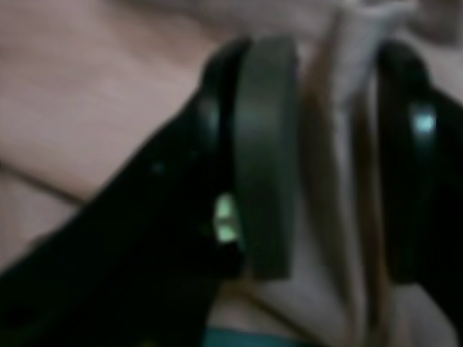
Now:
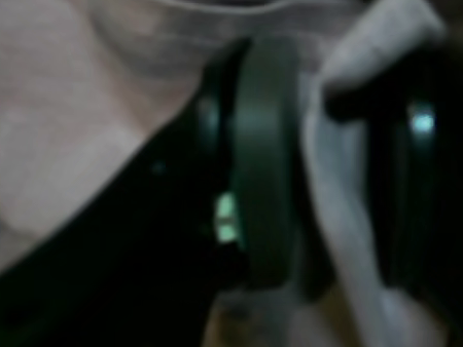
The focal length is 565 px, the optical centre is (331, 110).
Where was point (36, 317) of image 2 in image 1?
on the gripper
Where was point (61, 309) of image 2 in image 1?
on the gripper
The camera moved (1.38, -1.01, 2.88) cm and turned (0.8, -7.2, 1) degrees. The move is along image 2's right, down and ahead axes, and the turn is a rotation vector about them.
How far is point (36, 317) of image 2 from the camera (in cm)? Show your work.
Match in image 1: it moves with the camera, so can't triangulate
Depth: about 5.6 cm
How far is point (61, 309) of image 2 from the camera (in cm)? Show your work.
Match in image 1: it moves with the camera, so can't triangulate
Depth: about 5.7 cm
